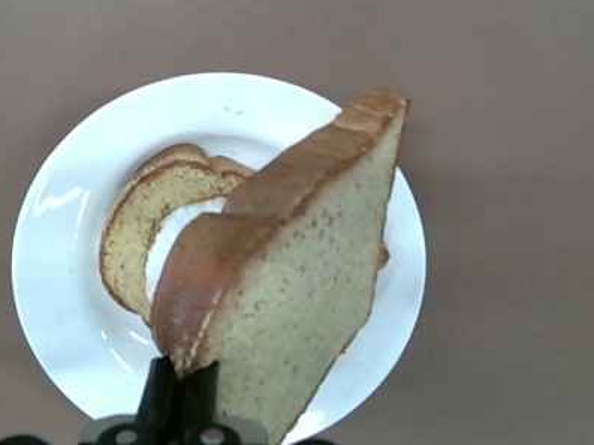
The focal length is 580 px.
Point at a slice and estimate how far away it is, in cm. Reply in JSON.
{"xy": [180, 177], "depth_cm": 31.5}
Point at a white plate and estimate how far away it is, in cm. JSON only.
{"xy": [93, 346], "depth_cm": 34.2}
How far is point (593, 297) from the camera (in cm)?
36.3
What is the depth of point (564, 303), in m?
0.36
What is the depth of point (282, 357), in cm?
17.8
